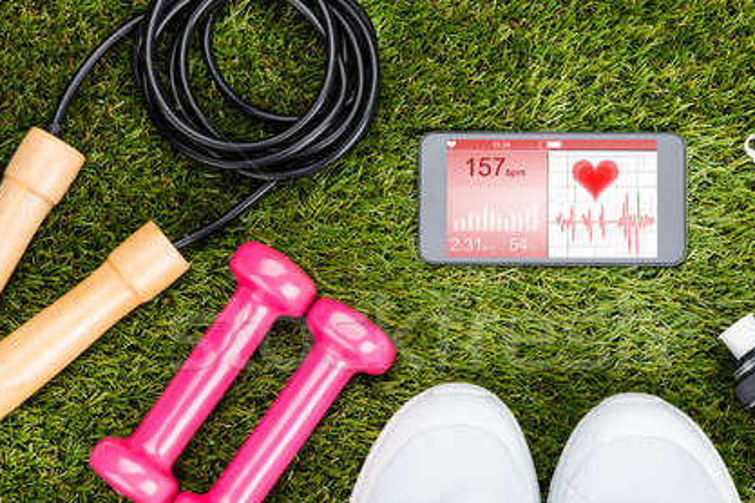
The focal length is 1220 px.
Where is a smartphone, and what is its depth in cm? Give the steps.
Location: (553, 198)
Opposite edges: (419, 198), (685, 199)
Size in pixels = √((685 - 419)² + (199 - 198)²) = 266 px
Physical size ≈ 14.2 cm
Depth = focal length × physical size / size in pixels = 1220 × 14.2 / 266 = 65.1 cm
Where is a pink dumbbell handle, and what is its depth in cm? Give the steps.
Location: (203, 377)
Opposite edges: (147, 455), (259, 295)
Size in pixels = √((259 - 147)² + (455 - 295)²) = 195 px
Physical size ≈ 9.7 cm
Depth = focal length × physical size / size in pixels = 1220 × 9.7 / 195 = 60.7 cm
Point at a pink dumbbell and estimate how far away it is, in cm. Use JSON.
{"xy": [281, 433], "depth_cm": 60.8}
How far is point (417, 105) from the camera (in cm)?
65.3
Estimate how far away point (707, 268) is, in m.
0.652
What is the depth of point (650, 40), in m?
0.654
